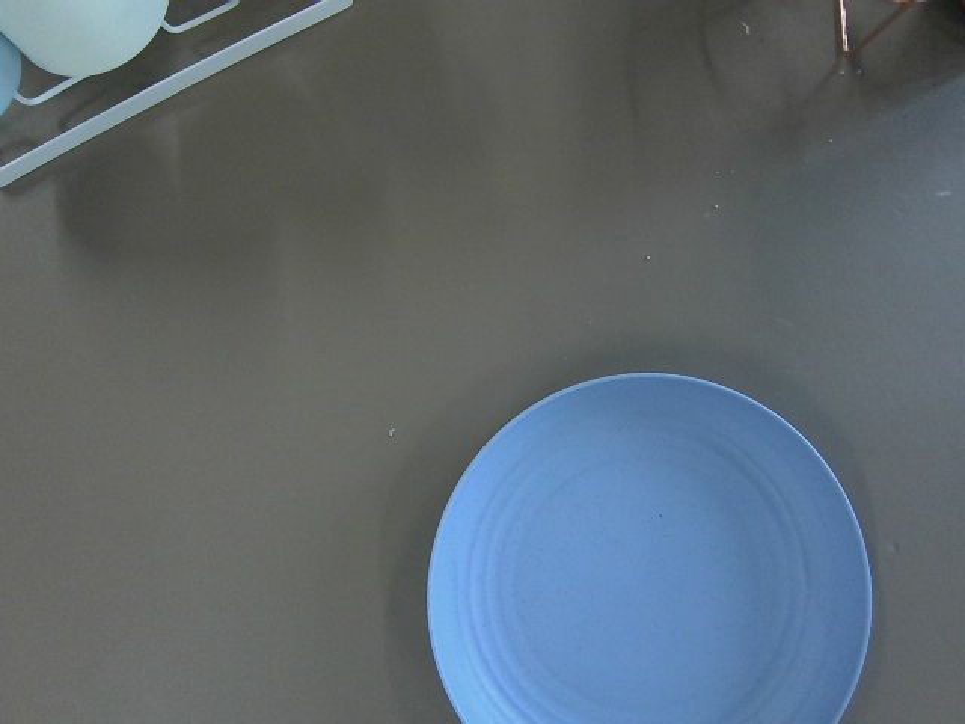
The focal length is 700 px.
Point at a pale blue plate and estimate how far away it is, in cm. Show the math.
Location: (650, 552)
Edges: (431, 548), (866, 548)
Size in pixels = 866 - 431 = 435 px
True size: about 22.7 cm
Distance = focal length * true size / size in pixels = 700 * 22.7 / 435 = 36.5 cm
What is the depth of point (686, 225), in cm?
39.8
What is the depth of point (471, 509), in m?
0.367
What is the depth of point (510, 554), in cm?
37.3
